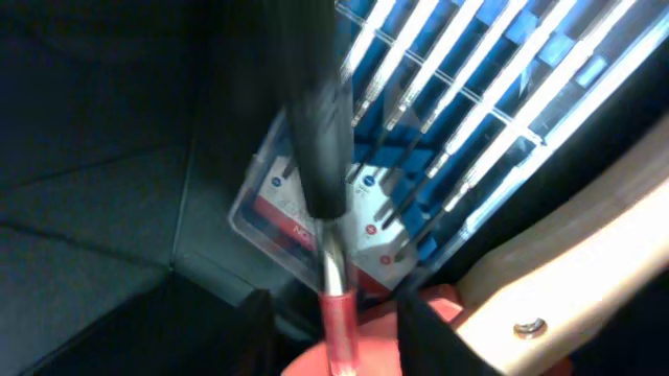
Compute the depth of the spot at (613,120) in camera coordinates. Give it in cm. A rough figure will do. 9 centimetres
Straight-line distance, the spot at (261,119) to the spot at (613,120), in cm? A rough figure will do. 11 centimetres
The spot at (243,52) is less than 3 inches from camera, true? No
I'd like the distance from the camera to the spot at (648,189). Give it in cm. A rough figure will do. 8 centimetres
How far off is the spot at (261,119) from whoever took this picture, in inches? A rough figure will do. 5 inches
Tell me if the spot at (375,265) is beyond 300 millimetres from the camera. No
